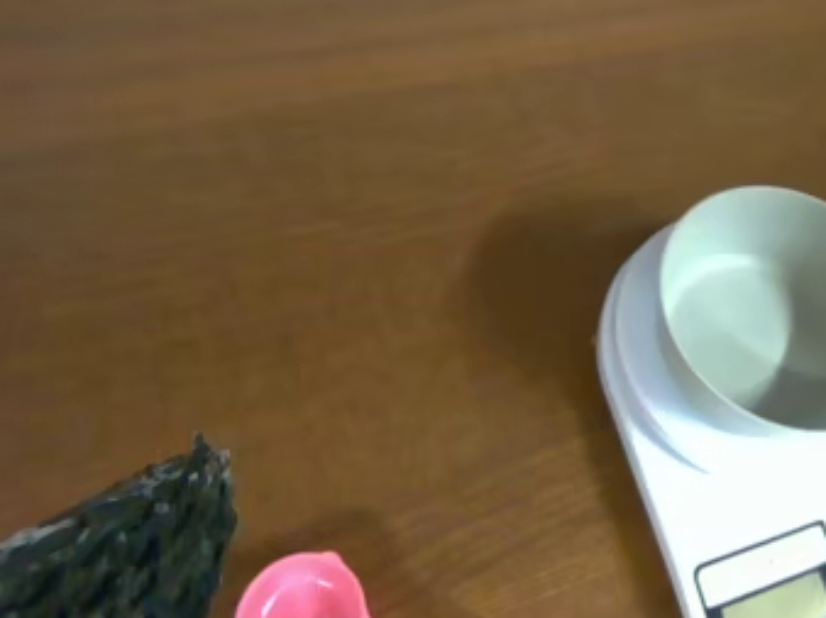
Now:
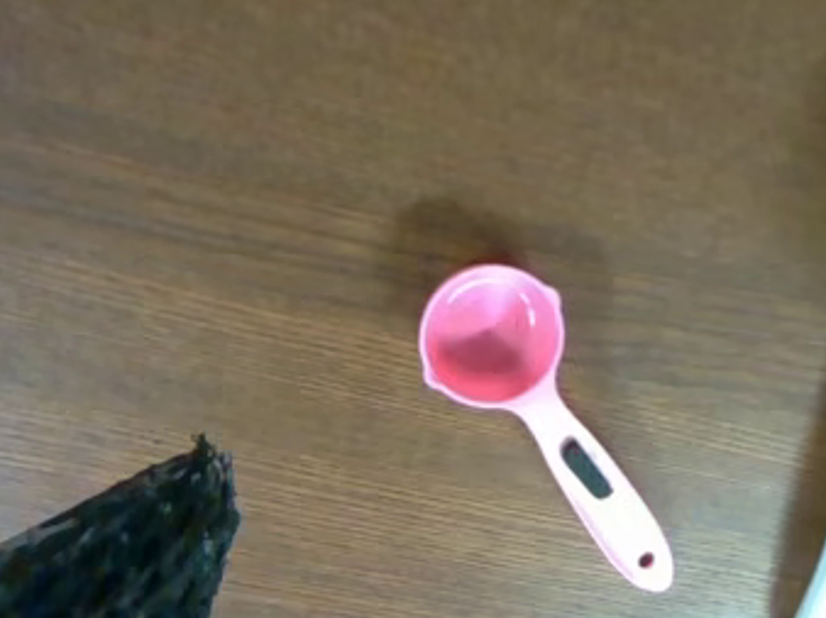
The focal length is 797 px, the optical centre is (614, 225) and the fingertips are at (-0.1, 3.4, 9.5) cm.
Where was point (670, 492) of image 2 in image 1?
out of view
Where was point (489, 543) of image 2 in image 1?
out of view
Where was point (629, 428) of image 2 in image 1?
out of view
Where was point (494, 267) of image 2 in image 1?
[275, 567]
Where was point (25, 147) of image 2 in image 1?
out of view
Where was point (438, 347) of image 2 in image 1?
out of view
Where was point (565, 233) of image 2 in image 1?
[331, 518]
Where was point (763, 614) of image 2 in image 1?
out of view
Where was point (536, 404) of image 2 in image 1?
out of view
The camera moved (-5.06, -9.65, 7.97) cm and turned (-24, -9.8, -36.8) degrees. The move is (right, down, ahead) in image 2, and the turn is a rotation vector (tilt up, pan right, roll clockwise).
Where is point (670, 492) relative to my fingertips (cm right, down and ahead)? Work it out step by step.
Same point in image 1: out of view, so can't triangulate
Estimated depth ≈ 29.4 cm
Right of the camera = (x − centre x) × depth ÷ focal length = (670 − 614) × 29.4 ÷ 797 = 2.1 cm
Down from the camera = (y − centre y) × depth ÷ focal length = (492 − 225) × 29.4 ÷ 797 = 9.8 cm
From the fingertips = (right, down, depth) − fingertips = (2.1, 9.8, 29.4) − (-0.1, 3.4, 9.5) = (2.2, 6.4, 19.9) cm
Would closing now pinch that exact spot? no
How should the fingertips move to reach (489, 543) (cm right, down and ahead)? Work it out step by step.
Same point in image 1: out of view, so can't triangulate
Estimated depth ≈ 27.9 cm
Right of the camera = (x − centre x) × depth ÷ focal length = (489 − 614) × 27.9 ÷ 797 = -4.4 cm
Down from the camera = (y − centre y) × depth ÷ focal length = (543 − 225) × 27.9 ÷ 797 = 11.1 cm
From the fingertips = (right, down, depth) − fingertips = (-4.4, 11.1, 27.9) − (-0.1, 3.4, 9.5) = (-4.3, 7.7, 18.4) cm
Would closing now pinch that exact spot? no
